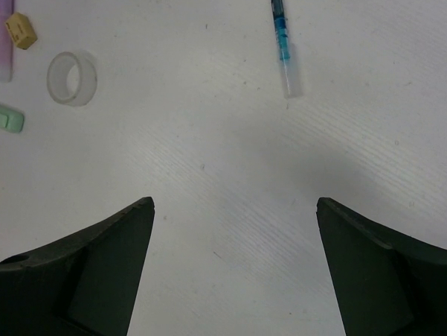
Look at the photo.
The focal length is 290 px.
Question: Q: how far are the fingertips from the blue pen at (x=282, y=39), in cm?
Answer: 16.0 centimeters.

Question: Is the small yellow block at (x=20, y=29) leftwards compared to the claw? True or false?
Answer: True.

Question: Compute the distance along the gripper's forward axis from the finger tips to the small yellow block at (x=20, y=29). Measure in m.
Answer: 0.239 meters.

